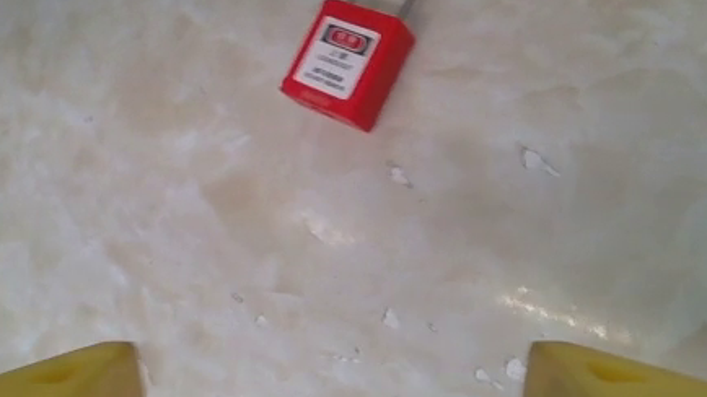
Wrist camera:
Prompt: Distance, please: fingertips to the padlock @ (355, 47). No need to be exact.
Response: The separation between the fingertips and the padlock @ (355, 47) measures 0.18 metres.

